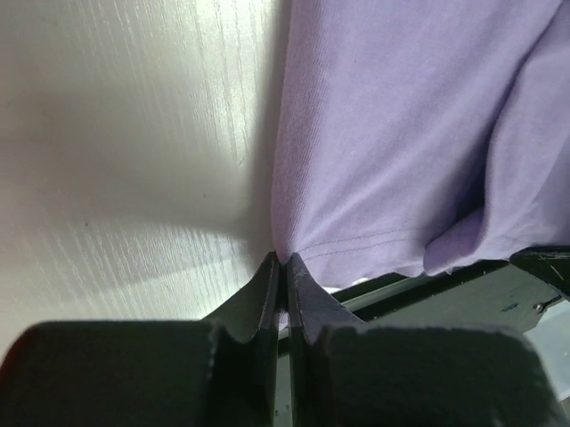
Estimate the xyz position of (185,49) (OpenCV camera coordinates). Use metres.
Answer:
(-0.030, -0.051, 0.103)

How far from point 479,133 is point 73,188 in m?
0.185

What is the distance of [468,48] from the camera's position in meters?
0.144

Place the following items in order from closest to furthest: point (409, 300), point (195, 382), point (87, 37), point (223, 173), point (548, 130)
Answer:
point (195, 382) → point (87, 37) → point (223, 173) → point (548, 130) → point (409, 300)

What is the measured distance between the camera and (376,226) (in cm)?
18.6

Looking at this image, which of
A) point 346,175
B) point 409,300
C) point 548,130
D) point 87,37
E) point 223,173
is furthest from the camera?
point 409,300

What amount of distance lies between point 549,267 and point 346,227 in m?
0.150

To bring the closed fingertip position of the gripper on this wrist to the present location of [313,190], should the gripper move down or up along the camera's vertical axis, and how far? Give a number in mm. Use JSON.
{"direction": "up", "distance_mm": 29}

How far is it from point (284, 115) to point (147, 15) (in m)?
0.054

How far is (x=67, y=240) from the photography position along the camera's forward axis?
0.122 m

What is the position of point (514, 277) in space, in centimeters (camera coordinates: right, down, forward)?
(18.7, 4.7, 28.1)

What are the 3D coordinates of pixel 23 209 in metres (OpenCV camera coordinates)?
(-0.083, -0.003, 0.110)

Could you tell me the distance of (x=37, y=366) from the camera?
31mm

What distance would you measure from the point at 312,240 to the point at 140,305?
8.3 centimetres

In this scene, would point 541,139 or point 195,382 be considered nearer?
point 195,382

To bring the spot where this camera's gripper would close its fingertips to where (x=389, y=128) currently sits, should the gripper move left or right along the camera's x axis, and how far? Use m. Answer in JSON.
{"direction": "right", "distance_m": 0.047}

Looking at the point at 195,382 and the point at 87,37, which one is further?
the point at 87,37

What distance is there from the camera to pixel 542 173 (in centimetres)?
20.5

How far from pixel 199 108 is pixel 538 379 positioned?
110mm

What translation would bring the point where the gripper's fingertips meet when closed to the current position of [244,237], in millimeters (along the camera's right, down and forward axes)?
(-16, -9, 4)

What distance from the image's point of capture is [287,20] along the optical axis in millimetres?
110

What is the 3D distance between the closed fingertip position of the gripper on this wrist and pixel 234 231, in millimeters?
23

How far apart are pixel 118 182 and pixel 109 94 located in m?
0.029

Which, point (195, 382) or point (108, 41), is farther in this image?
point (108, 41)

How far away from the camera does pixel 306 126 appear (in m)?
0.131

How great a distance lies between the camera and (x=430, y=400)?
29 mm

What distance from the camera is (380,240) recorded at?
0.192 m
